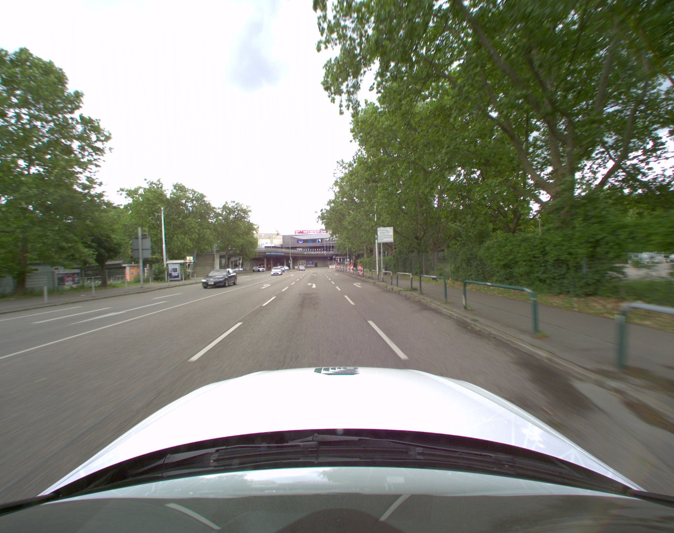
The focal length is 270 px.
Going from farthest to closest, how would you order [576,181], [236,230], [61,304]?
[236,230], [61,304], [576,181]

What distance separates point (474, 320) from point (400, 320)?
180cm

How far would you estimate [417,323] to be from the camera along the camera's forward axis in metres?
6.89

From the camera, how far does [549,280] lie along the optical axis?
9.48 metres

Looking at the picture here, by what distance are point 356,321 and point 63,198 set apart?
18012mm

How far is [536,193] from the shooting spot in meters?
10.1

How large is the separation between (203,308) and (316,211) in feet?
83.7

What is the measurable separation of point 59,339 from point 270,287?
13118 millimetres

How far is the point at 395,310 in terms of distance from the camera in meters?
8.87

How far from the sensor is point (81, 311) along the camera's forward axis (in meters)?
10.5

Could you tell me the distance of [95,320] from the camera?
7.96 meters

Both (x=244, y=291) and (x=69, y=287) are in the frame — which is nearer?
(x=244, y=291)

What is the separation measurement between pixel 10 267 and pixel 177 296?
32.4 feet

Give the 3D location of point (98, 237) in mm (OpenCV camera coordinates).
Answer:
(-19365, -2341, 21530)

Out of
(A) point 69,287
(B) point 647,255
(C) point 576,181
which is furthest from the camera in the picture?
(A) point 69,287

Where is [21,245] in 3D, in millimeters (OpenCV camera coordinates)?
(-19245, -1260, 16102)

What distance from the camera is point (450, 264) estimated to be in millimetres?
18207

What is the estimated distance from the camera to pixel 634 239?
679 cm

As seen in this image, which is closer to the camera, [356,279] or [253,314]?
[253,314]

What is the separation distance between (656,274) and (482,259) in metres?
8.07

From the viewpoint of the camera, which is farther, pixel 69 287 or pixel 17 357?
pixel 69 287

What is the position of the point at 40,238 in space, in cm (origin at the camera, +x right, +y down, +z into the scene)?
(-1682, -159, 1498)

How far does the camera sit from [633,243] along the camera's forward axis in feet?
22.5
